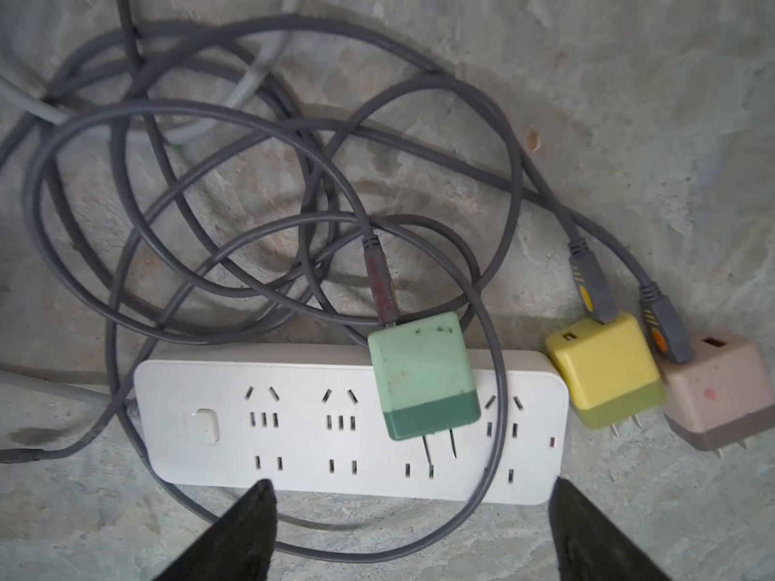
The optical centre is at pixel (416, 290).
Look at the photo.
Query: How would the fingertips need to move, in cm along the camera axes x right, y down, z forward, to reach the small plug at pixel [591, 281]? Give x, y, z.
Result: (9.1, -6.3, 6.6)
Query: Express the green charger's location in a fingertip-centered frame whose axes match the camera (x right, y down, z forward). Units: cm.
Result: (0.8, -1.9, 4.6)
